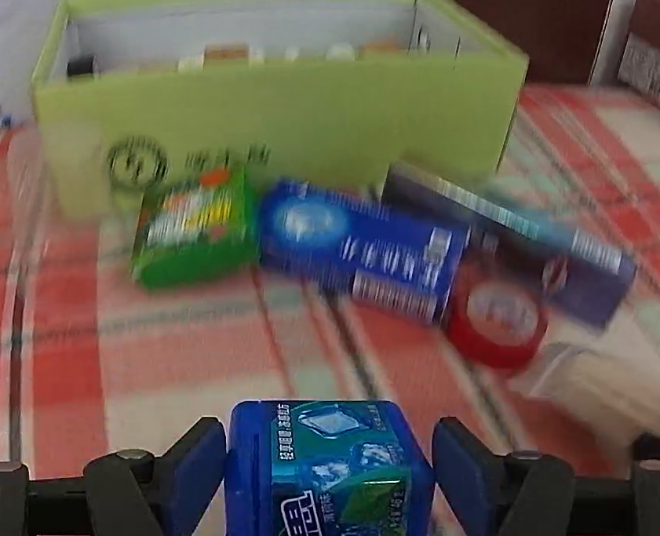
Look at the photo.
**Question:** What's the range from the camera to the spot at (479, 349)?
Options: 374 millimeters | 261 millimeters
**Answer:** 261 millimeters

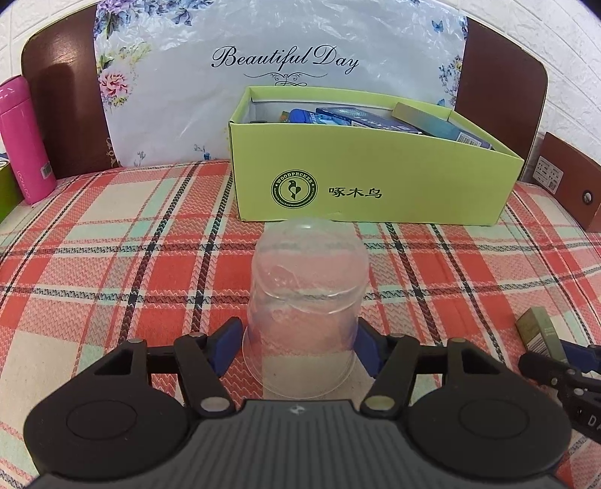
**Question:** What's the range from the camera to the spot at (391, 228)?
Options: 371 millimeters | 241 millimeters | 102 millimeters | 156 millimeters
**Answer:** 241 millimeters

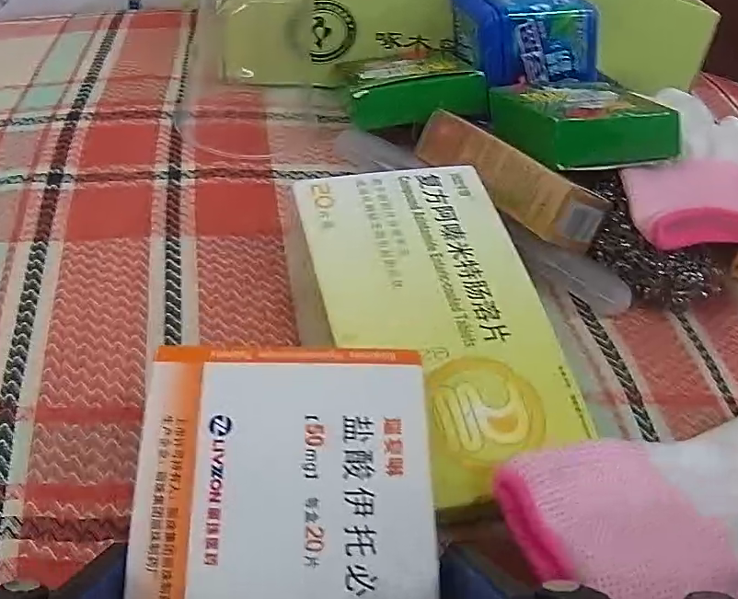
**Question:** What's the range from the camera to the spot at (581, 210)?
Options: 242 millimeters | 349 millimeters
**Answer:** 242 millimeters

